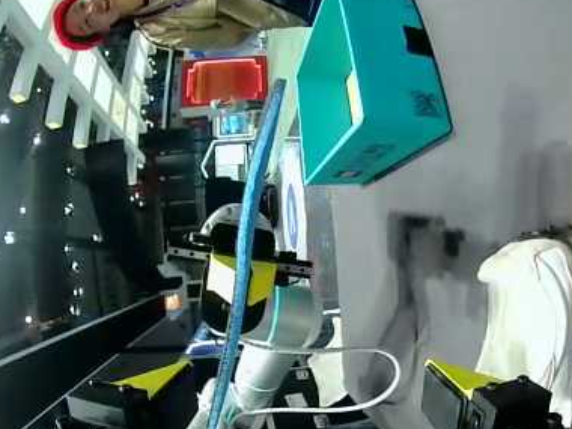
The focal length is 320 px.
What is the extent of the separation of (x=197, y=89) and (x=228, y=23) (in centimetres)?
726.1

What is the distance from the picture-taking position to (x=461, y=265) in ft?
1.29

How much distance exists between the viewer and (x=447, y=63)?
0.39m

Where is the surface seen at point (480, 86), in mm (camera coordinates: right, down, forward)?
(240, -171, 327)

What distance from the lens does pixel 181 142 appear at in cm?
757.2

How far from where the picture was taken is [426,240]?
1.593 ft

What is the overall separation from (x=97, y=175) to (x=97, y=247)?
1781 mm

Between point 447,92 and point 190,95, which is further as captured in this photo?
point 190,95

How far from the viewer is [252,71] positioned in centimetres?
742.1

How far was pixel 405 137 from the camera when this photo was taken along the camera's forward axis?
0.43 metres

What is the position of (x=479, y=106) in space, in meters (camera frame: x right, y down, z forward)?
(0.240, -0.146, 0.336)

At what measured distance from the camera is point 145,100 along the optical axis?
7812 mm

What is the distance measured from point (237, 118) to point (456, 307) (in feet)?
26.03

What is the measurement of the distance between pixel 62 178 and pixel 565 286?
7.75 meters

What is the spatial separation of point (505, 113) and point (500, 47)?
0.09 meters

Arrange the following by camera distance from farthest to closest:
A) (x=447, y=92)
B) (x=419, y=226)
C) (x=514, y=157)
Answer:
(x=419, y=226), (x=447, y=92), (x=514, y=157)

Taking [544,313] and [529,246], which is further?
[529,246]

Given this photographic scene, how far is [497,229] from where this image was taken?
12.65 inches

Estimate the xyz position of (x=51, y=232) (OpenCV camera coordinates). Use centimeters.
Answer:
(-505.9, 20.8, 553.1)

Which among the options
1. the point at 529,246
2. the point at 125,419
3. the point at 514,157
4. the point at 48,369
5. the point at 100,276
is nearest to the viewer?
the point at 125,419

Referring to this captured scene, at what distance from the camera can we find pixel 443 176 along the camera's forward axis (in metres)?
0.43

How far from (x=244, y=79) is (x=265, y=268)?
26.475 ft

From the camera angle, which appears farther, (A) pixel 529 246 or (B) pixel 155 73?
(B) pixel 155 73
